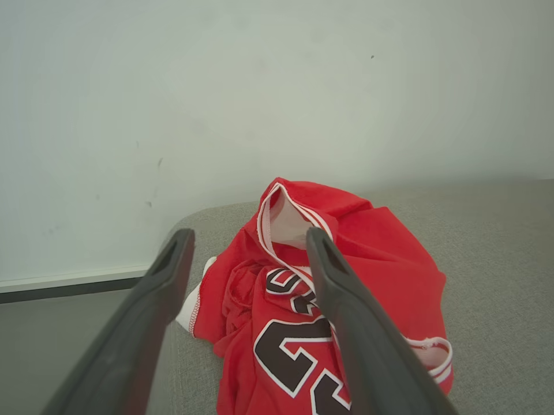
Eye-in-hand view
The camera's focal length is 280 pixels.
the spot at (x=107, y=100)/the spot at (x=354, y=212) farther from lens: The spot at (x=107, y=100).
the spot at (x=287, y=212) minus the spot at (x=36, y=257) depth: -34.3 cm.
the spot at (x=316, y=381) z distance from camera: 17.3 cm.
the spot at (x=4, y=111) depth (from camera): 39.3 cm.
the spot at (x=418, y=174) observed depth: 64.8 cm.
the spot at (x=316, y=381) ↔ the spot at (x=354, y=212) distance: 13.3 cm.
